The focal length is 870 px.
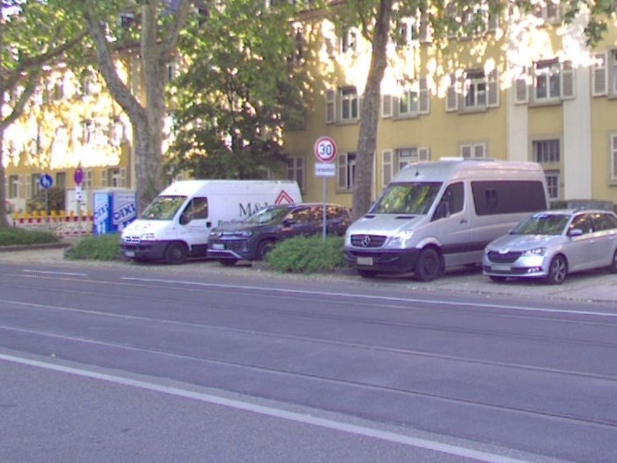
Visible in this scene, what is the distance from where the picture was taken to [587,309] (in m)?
12.7

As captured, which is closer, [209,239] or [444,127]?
[209,239]

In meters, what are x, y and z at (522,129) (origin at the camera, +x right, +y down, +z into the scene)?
(7.99, -3.69, 31.78)

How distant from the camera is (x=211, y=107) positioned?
39231mm

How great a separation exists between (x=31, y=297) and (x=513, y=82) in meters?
21.3

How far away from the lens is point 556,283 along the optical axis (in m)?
17.0

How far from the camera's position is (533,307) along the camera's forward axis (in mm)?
12837

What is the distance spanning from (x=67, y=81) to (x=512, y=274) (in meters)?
44.2

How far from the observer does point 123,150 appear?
5145 centimetres

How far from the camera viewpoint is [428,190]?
21.1 meters

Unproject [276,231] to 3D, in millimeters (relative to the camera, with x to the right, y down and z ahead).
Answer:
(-788, -27, 23832)

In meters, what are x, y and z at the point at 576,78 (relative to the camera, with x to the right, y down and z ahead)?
(9.55, -5.29, 30.02)

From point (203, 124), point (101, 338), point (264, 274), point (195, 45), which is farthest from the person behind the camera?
point (203, 124)

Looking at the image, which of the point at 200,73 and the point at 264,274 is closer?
the point at 264,274

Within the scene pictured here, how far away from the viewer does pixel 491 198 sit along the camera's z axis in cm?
1973

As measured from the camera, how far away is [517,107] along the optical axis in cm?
3192

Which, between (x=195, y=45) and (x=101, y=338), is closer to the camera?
(x=101, y=338)

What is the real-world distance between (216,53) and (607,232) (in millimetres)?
22531

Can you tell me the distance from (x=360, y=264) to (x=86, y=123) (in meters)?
39.3

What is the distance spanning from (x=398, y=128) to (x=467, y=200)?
17891mm

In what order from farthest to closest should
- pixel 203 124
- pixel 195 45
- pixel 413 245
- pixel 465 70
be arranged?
1. pixel 203 124
2. pixel 195 45
3. pixel 465 70
4. pixel 413 245

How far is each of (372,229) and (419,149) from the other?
58.3 feet

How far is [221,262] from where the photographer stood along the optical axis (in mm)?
24018
